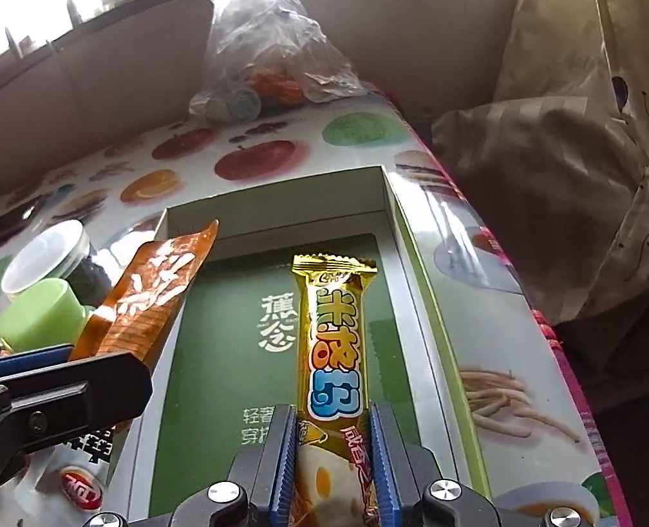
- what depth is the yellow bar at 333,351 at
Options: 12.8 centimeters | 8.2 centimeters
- 12.8 centimeters
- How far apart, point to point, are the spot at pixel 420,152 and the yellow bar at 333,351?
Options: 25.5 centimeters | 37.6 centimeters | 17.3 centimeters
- 25.5 centimeters
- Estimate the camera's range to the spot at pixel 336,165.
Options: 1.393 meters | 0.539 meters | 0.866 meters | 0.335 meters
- 0.335 meters
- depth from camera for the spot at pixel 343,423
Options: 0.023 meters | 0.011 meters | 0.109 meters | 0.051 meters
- 0.109 meters
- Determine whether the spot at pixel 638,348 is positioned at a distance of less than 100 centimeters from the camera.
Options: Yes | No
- Yes
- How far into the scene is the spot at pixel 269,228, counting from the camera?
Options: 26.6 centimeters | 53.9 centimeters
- 26.6 centimeters
